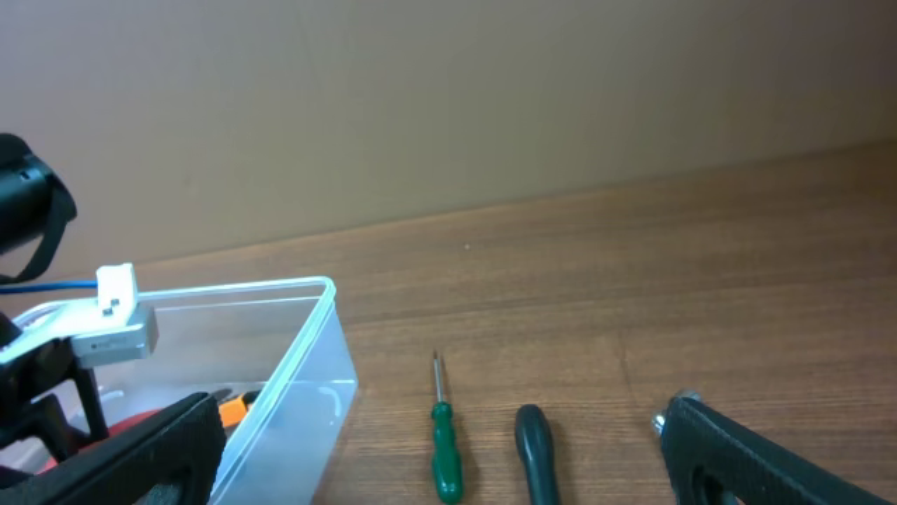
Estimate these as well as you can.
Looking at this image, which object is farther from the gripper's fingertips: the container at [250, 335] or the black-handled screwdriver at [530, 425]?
The container.
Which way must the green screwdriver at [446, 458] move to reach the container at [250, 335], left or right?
Left.
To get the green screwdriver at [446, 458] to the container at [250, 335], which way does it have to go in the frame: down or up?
Up.
